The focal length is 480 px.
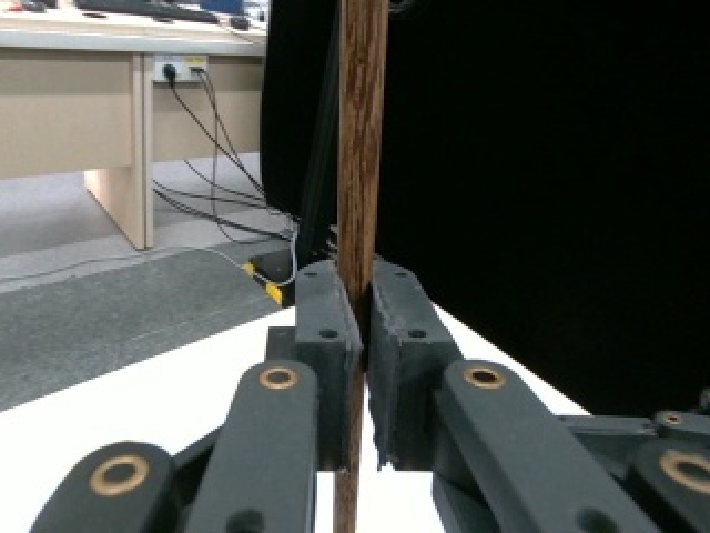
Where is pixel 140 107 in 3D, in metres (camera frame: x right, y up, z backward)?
(-0.652, 0.484, -1.408)

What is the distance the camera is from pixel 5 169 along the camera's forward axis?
4.119ft

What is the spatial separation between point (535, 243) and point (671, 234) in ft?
0.879

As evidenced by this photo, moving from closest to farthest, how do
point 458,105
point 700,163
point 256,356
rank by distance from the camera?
point 256,356 < point 700,163 < point 458,105

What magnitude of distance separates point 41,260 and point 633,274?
1691 millimetres

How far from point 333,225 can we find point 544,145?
766 mm

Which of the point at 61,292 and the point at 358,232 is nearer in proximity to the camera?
the point at 358,232

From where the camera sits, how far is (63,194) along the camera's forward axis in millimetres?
1907

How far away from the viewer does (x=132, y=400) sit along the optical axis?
1.252 feet

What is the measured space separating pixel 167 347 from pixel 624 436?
1299mm

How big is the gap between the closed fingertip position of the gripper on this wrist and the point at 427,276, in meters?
1.338

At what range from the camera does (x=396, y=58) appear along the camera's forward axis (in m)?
1.308

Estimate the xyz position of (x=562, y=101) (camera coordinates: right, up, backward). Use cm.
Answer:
(44.3, 35.5, -107.3)

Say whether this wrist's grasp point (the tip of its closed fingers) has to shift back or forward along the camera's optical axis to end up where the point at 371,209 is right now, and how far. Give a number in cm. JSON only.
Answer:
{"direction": "back", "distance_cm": 1.8}

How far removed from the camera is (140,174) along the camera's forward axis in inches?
60.39

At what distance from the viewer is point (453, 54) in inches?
47.48

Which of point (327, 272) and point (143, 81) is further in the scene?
point (143, 81)

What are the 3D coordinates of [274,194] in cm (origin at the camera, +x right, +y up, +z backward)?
(-28.7, 25.3, -167.6)

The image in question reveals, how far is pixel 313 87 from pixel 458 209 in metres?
0.562

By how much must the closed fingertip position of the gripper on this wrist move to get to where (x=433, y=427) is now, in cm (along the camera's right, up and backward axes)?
(1.4, -1.9, 3.3)

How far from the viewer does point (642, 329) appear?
1069 mm

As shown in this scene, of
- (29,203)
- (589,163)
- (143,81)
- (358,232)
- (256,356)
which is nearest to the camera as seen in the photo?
(358,232)

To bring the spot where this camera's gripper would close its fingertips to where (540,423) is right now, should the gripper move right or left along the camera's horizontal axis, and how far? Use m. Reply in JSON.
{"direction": "right", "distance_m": 0.024}

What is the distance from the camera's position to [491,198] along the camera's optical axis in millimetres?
1236

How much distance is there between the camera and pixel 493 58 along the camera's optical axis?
45.17 inches

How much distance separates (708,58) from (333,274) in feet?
3.503
